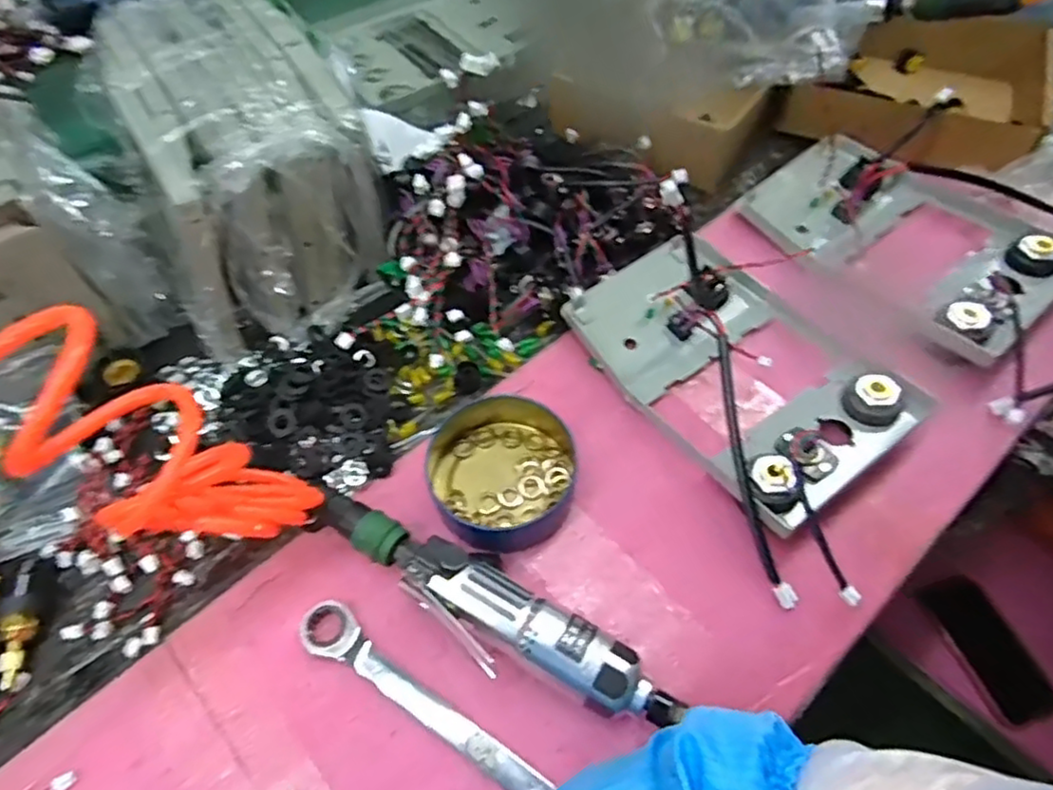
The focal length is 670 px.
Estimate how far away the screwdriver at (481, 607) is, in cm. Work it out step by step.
Opposite edges: (324, 500), (680, 716)
Real span across the line of sight ≈ 24.5 cm
Apparent span = √((680 - 324)² + (716 - 500)²) = 416 px
Depth = focal length × real span / apparent span = 670 × 24.5 / 416 = 39.5 cm
